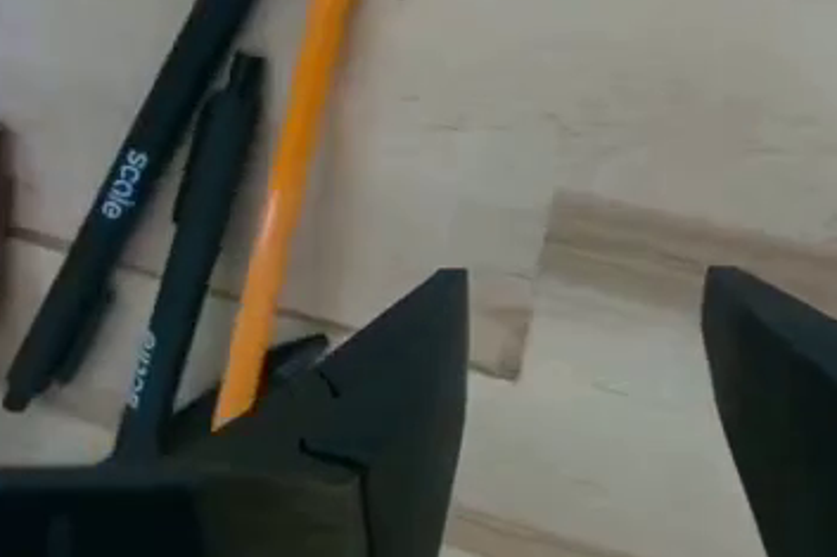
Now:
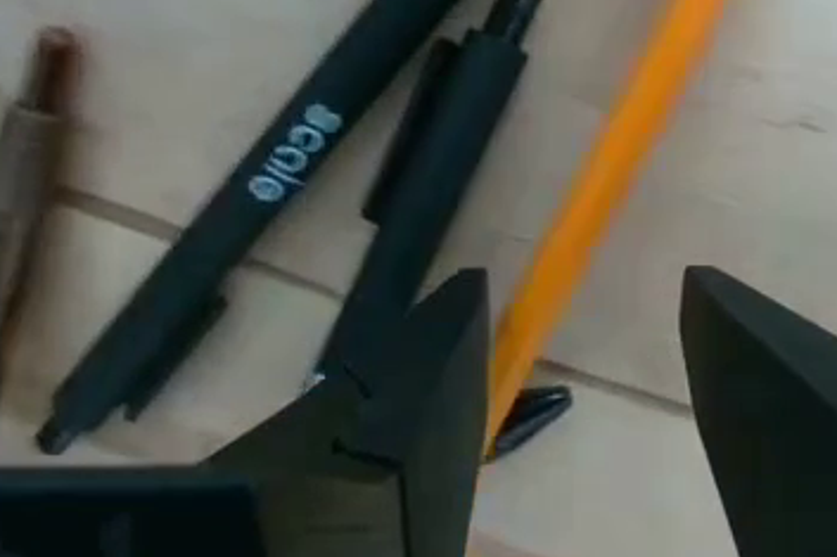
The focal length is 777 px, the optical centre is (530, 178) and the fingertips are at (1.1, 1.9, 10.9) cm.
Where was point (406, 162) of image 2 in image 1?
[190, 181]
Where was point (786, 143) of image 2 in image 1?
[439, 142]
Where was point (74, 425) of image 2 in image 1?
[19, 386]
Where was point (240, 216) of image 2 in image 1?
[103, 231]
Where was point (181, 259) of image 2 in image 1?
[74, 265]
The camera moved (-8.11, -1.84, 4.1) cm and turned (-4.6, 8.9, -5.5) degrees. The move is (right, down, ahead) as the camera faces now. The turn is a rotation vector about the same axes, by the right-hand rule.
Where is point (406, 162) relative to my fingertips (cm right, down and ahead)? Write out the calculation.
In image 1: (190, 181)
Lens distortion: small
With the camera's turn undone = (190, 181) rotated by (4.6, -8.9, 5.5) degrees = (37, 74)
Parallax in x = 37 - 406 = -369 px
Pixels from centre = 37 - 530 = -493 px
Depth = (focal length * move right - pixels from centre * move ahead) / parallax = (777 * (-8.11) - (-493) * 4.1) / (-369) = (-6301.47 - (-2021.3)) / (-369) = -4280.17 / (-369) = 11.6 cm
Right of the camera = (x - centre x) * depth / focal length = (406 - 530) * 11.6 / 777 = -1.9 cm
Down from the camera = (y - centre y) * depth / focal length = (162 - 178) * 11.6 / 777 = -0.2 cm
From the fingertips = (right, down, depth) - fingertips = (-1.9, -0.2, 11.6) - (1.1, 1.9, 10.9) = (-3.0, -2.1, 0.7) cm
Between the fingers? maybe
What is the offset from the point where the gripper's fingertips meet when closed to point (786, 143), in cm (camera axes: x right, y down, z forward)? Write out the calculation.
In image 1: (439, 142)
Lens distortion: small
With the camera's turn undone = (439, 142) rotated by (4.6, -8.9, 5.5) degrees = (319, 62)
Parallax in x = 319 - 786 = -467 px
Pixels from centre = 319 - 530 = -211 px
Depth = (focal length * move right - pixels from centre * move ahead) / parallax = (777 * (-8.11) - (-211) * 4.1) / (-467) = (-6301.47 - (-865.1)) / (-467) = -5436.37 / (-467) = 11.6 cm
Right of the camera = (x - centre x) * depth / focal length = (786 - 530) * 11.6 / 777 = 3.8 cm
Down from the camera = (y - centre y) * depth / focal length = (143 - 178) * 11.6 / 777 = -0.5 cm
From the fingertips = (right, down, depth) - fingertips = (3.8, -0.5, 11.6) - (1.1, 1.9, 10.9) = (2.7, -2.4, 0.7) cm
Between the fingers? no
